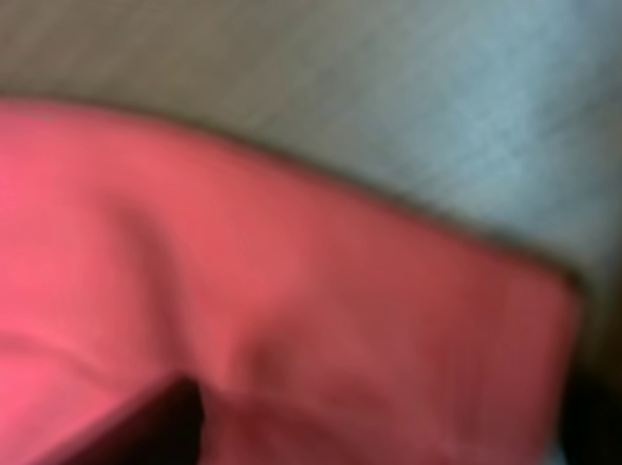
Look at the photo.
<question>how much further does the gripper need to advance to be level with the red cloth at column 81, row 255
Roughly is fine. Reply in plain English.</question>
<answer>Still 4 cm.</answer>
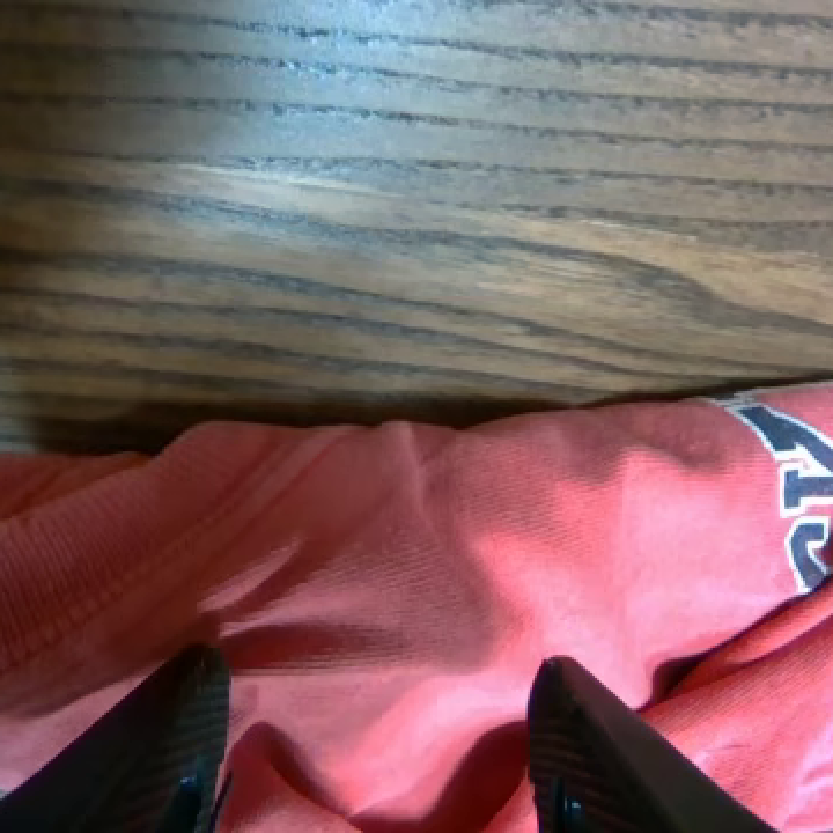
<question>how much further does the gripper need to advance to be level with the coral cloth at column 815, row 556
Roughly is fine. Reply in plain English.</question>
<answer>Still 5 cm.</answer>
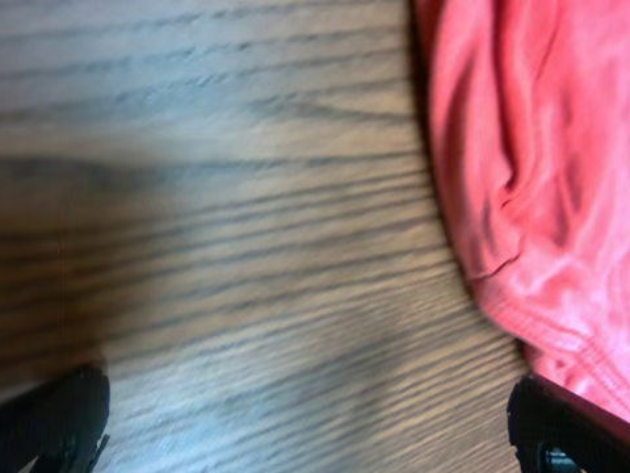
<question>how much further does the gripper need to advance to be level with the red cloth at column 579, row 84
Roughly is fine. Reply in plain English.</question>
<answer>Still 8 cm.</answer>
